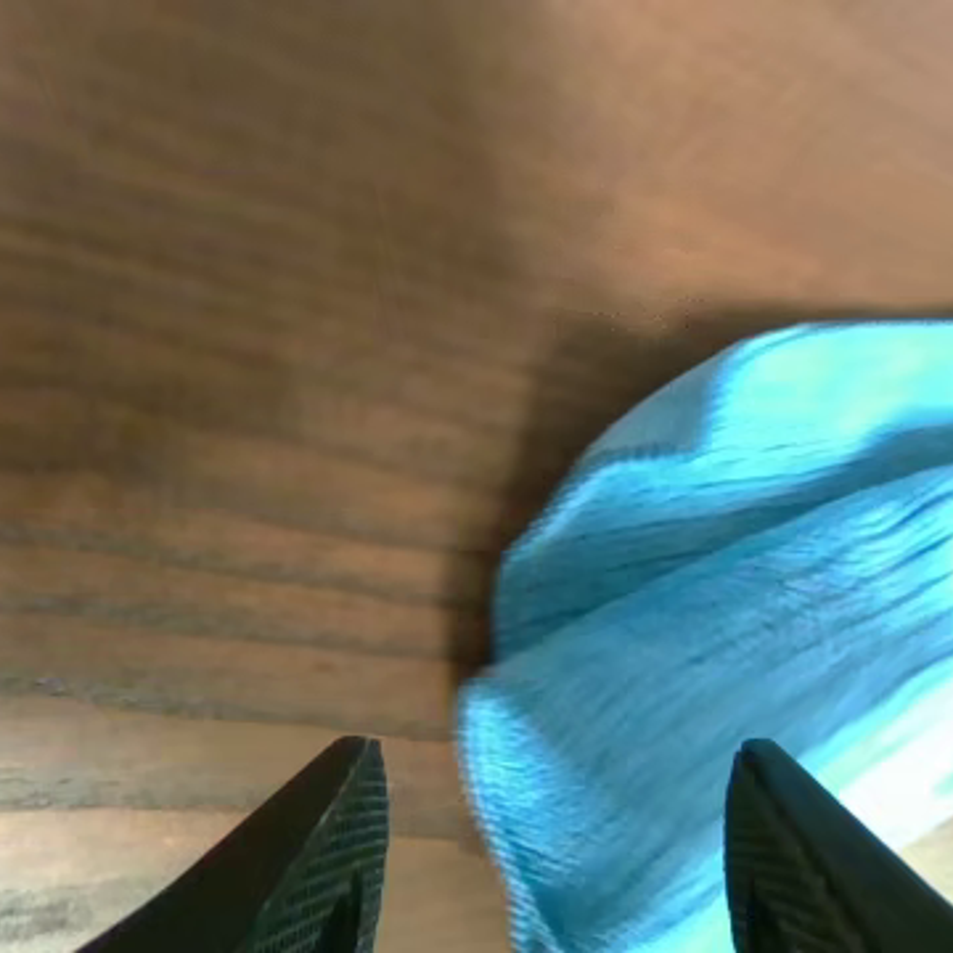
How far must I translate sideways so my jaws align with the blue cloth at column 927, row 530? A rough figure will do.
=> 3 in to the right.
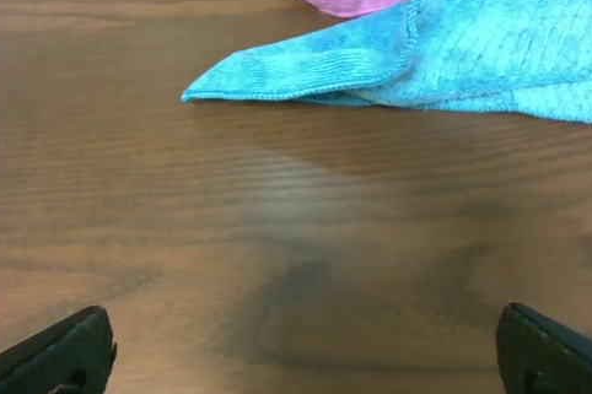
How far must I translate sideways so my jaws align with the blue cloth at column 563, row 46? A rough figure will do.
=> 6 in to the right.
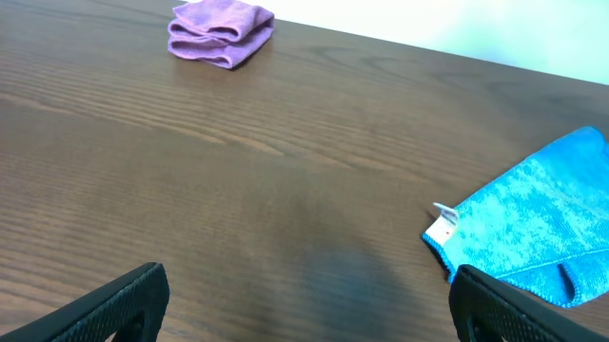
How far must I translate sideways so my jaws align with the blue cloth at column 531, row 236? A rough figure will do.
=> 8 in to the right.
